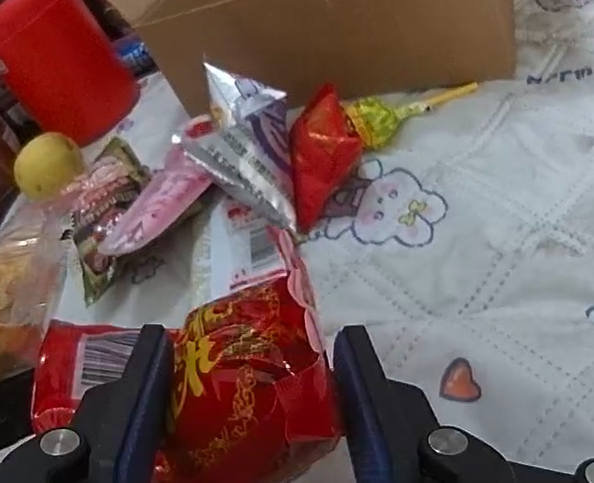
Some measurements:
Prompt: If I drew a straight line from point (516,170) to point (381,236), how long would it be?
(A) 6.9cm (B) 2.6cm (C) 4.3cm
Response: A

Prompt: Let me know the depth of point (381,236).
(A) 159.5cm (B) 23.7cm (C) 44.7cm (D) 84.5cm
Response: B

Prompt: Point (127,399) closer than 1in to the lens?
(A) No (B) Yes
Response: A

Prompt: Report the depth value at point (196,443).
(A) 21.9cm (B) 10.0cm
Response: B

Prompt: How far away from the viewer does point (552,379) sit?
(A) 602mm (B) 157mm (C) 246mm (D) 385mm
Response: B

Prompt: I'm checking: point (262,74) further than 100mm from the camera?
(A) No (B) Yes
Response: B

